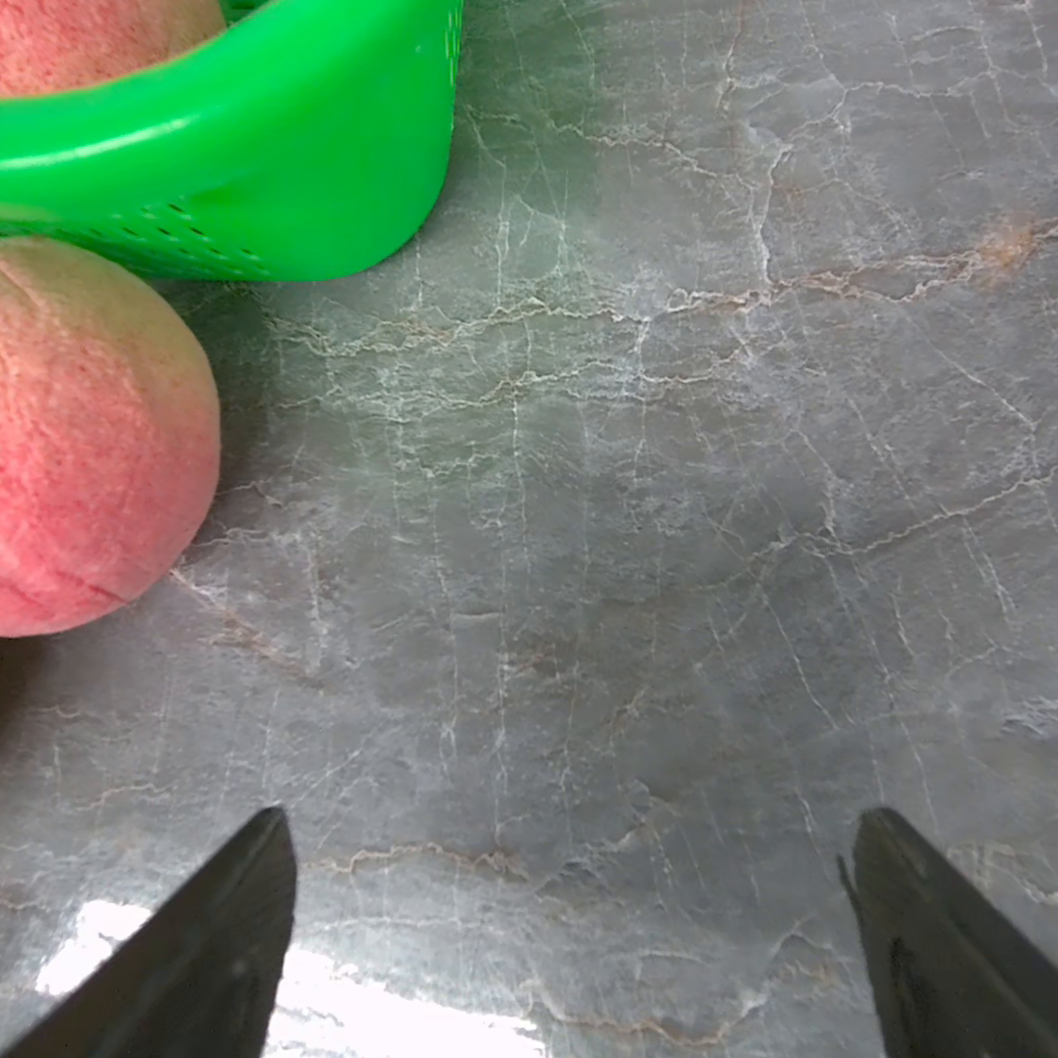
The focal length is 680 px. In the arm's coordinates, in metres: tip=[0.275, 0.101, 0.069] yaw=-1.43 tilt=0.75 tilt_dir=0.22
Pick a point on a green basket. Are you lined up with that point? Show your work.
Green basket: pixel (254, 162)
Going straight down, the gripper lands at: (586, 787)
Gap right in the picture ≈ -0.043 m
Gap up in the picture ≈ 0.087 m
Picture right, in the arm's axes = (cos(yaw), sin(yaw)) = (cos(-1.43), sin(-1.43)) = (0.140, -0.990)
Picture up, in the arm's axes = (-sin(yaw), cos(yaw)) = (0.990, 0.140)
Move = gap right · picture right + gap up · picture up = -0.043 · (0.140, -0.990) + 0.087 · (0.990, 0.140) = (0.080, 0.055) m
Target = tip + move = (0.275, 0.101) + (0.080, 0.055) = (0.355, 0.156) m
Distance to move = √(0.080² + 0.055²) = 0.097 m
Lined up (within 0.02 m)? 0.097 ≥ 0.02, so no
